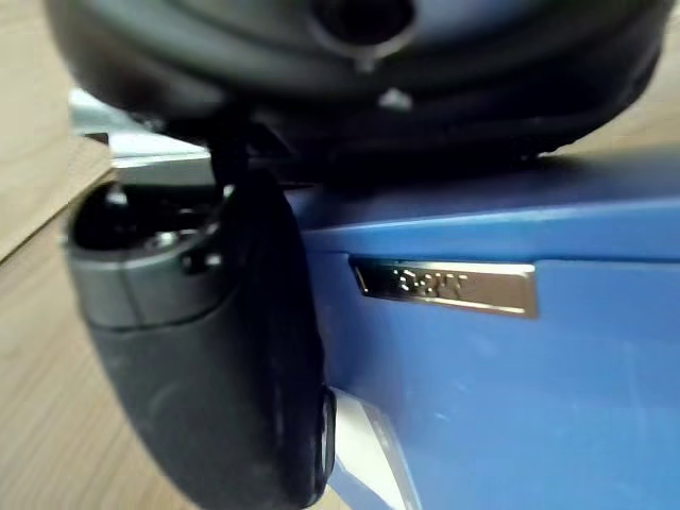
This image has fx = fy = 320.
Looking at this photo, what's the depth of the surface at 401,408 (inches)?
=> 4.1
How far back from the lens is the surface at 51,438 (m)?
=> 0.232
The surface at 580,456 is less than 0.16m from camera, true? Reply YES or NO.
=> YES.
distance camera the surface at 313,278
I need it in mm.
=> 87
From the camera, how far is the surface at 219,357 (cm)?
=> 5.4
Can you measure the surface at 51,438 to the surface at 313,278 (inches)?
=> 11.2
